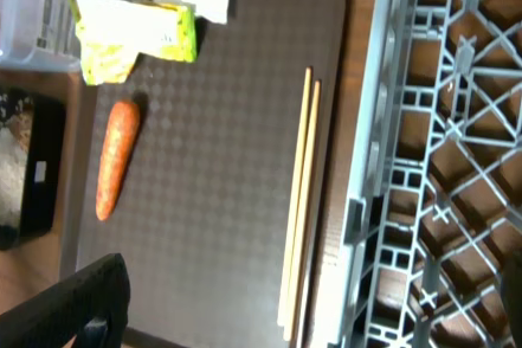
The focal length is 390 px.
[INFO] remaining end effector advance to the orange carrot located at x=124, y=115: 11.8 in
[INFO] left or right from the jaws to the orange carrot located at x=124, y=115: left
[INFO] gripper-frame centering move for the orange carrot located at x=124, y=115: left 8.0 in, down 2.6 in
